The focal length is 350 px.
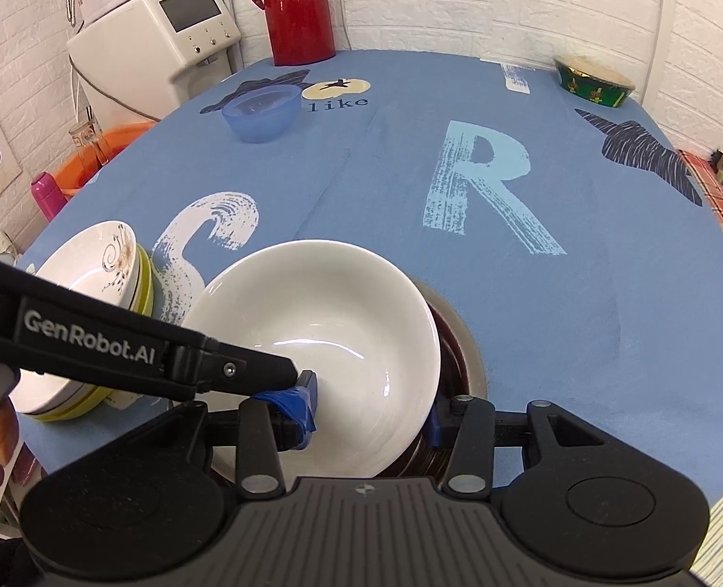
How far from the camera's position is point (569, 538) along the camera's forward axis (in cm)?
3.6

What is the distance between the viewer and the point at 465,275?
23.4 centimetres

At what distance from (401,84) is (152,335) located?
0.53m

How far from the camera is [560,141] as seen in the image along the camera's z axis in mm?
346

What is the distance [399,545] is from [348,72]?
2.155 ft

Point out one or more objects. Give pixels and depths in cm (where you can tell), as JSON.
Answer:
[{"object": "metal bowl", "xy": [474, 360]}, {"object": "green patterned bowl", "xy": [594, 86], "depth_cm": 41.6}]

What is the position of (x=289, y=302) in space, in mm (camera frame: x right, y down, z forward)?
(-32, 4, 158)

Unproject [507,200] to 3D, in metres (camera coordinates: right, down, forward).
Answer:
(0.126, -0.081, 0.280)

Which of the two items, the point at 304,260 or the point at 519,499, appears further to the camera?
the point at 304,260

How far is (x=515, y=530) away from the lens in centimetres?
4.1

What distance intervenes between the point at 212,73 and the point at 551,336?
922 mm

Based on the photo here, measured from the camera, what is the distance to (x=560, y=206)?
272mm

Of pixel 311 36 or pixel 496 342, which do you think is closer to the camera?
pixel 496 342

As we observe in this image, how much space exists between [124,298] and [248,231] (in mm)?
121

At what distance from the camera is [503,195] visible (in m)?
0.28

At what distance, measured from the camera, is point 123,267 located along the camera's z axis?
240mm

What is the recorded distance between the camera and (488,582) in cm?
3.2

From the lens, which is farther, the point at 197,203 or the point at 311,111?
the point at 311,111
